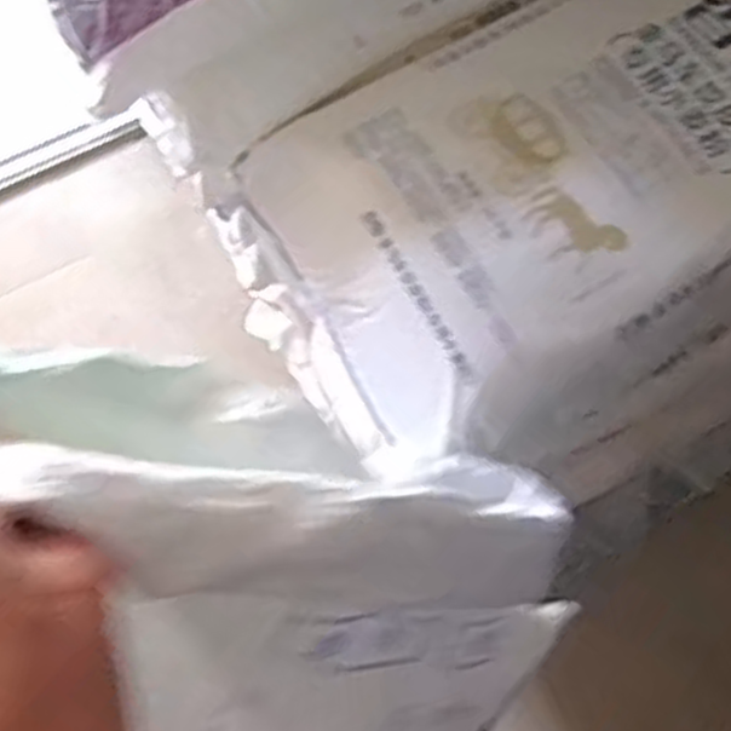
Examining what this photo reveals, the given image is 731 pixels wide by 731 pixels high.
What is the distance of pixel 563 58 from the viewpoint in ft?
3.45

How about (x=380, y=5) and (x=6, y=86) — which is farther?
(x=6, y=86)

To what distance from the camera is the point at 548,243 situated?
981 millimetres

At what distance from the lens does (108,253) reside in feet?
5.44

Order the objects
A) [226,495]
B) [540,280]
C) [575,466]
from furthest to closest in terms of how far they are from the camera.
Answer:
1. [575,466]
2. [540,280]
3. [226,495]

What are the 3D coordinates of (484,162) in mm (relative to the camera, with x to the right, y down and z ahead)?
(129, -220, 1028)

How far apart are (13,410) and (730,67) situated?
87.9cm

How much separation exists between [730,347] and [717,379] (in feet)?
0.20

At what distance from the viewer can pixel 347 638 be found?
59.5 cm

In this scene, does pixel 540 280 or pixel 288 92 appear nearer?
pixel 540 280

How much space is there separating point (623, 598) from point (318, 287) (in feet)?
2.61

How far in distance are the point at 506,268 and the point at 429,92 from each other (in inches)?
9.58

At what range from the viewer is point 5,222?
68.88 inches

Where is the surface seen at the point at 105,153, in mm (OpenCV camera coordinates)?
(-450, -377, 1747)

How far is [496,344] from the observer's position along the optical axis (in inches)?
38.22

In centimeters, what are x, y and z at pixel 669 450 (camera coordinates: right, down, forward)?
(44.6, 12.5, 139.8)

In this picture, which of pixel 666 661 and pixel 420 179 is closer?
pixel 420 179

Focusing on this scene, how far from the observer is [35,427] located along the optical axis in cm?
47.6

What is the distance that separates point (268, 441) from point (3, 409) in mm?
161

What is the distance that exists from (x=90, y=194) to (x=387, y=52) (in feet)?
2.61

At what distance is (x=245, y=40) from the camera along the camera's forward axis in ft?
3.30

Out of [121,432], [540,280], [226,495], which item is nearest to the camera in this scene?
[226,495]

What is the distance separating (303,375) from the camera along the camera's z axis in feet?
4.40
